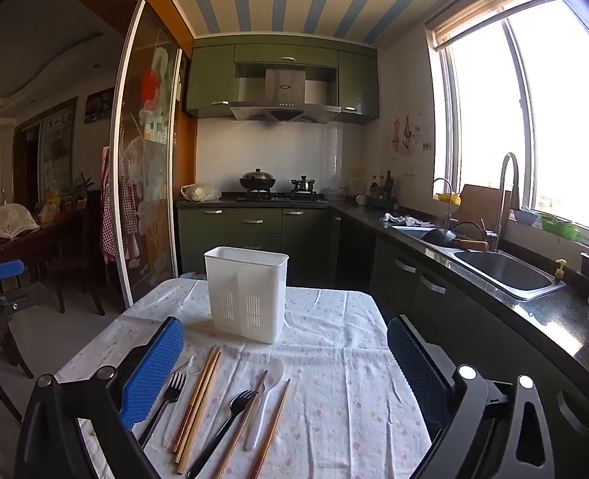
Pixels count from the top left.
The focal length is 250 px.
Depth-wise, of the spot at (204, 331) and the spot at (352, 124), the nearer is the spot at (204, 331).
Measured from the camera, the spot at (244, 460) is 0.196 m away.
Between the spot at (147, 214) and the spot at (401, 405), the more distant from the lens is the spot at (147, 214).
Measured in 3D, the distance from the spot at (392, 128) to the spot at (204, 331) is 2.153 m.
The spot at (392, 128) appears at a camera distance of 1.934 m.
